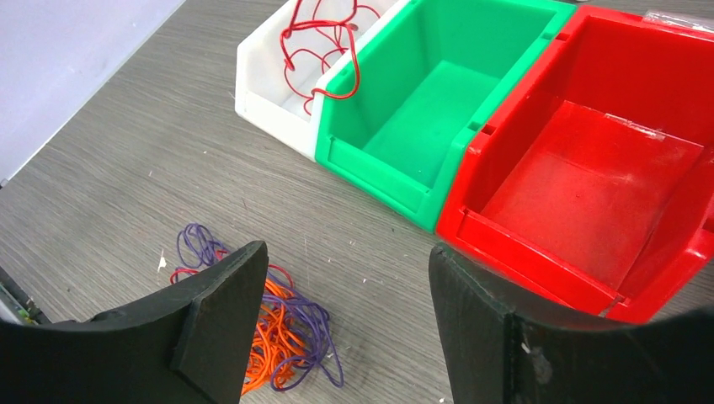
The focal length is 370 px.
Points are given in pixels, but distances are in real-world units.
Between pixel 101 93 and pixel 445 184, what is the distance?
21.15 inches

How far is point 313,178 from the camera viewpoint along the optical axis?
0.339 m

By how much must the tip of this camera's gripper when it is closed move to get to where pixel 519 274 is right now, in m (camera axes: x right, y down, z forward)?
(0.103, 0.023, 0.068)

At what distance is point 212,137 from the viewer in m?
0.407

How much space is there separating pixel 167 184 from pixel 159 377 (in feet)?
1.197

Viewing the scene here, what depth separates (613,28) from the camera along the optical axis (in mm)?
235

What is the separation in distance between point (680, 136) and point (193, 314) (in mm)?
333

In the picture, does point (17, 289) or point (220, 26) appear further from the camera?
point (220, 26)

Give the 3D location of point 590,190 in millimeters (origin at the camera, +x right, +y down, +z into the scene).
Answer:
(172, -12, 261)

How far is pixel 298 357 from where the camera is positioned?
0.748ft

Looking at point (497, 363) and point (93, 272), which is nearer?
point (497, 363)

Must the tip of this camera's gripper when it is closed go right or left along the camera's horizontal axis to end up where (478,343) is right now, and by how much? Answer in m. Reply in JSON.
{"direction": "right", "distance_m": 0.035}

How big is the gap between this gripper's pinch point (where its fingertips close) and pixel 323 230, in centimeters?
16.1

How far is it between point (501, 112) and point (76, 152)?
512 millimetres

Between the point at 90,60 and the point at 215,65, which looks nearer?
the point at 215,65

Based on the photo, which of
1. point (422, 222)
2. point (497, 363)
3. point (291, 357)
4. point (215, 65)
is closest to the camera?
point (497, 363)

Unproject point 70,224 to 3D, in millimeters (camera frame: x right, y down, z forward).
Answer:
(-316, 20, 404)

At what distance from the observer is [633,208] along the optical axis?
24.7 centimetres

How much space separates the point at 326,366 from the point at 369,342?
1.36 inches

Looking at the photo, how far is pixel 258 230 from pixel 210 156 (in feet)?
0.399

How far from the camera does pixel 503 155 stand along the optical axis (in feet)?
0.802

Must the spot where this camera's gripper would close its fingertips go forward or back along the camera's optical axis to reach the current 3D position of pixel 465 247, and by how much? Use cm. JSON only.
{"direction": "forward", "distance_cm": 8.6}

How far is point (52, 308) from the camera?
1.151ft

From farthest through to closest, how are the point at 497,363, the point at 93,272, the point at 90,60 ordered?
the point at 90,60, the point at 93,272, the point at 497,363

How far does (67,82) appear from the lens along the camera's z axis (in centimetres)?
57.2

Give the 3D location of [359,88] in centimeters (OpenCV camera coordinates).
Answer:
(0.6, -9.5, 29.3)

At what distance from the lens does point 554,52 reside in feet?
0.766
